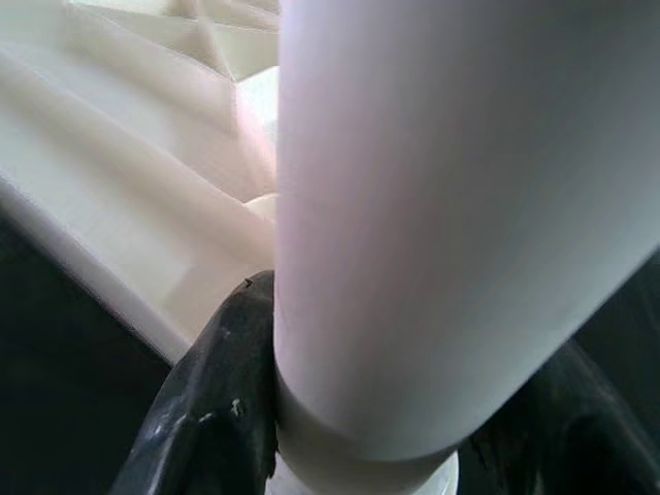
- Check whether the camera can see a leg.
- Yes.
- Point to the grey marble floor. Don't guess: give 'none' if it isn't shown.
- none
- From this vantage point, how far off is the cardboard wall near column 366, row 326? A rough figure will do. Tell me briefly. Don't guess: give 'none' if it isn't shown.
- none
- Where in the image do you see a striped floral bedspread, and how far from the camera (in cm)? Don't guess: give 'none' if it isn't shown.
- none
